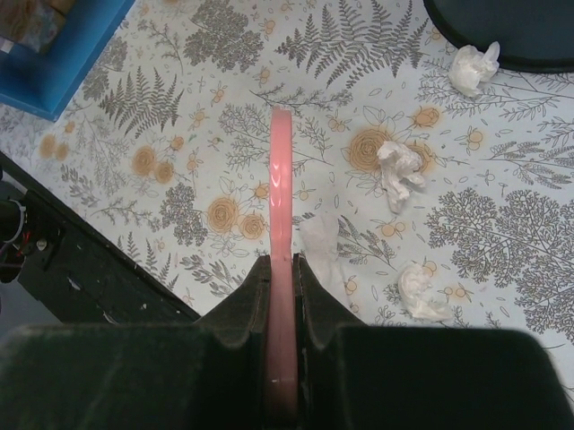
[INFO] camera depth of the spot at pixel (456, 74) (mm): 291
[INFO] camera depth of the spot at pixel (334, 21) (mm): 364
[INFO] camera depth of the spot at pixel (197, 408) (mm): 33
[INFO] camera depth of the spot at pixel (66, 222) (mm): 506
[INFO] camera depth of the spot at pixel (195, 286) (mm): 391
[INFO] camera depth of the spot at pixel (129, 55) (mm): 492
